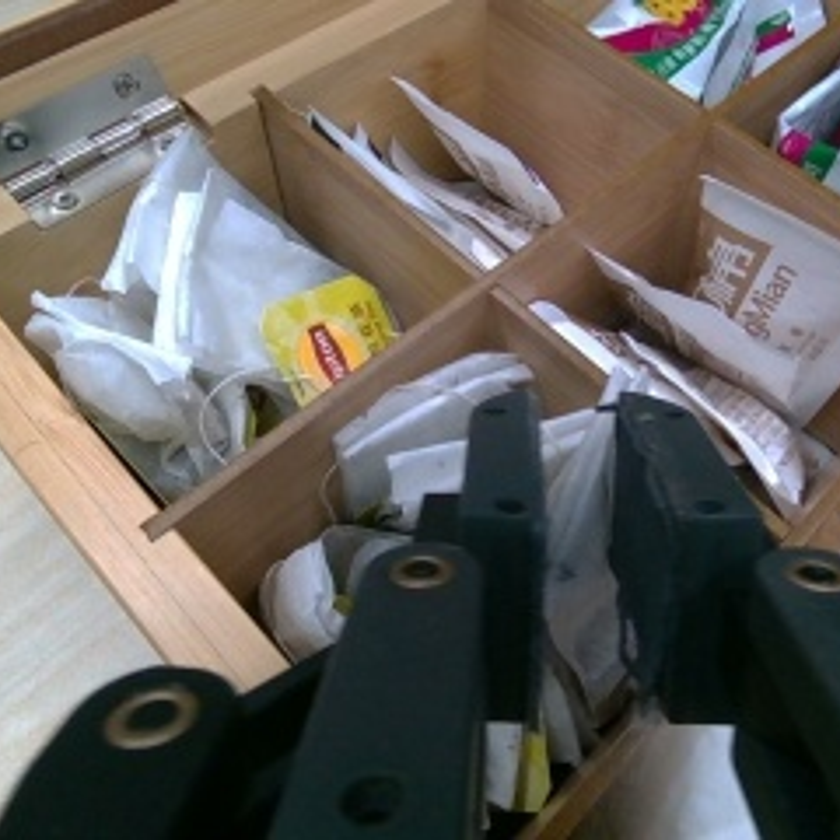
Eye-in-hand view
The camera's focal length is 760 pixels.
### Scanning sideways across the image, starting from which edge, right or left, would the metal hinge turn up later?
right

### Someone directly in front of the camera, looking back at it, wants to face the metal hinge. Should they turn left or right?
right

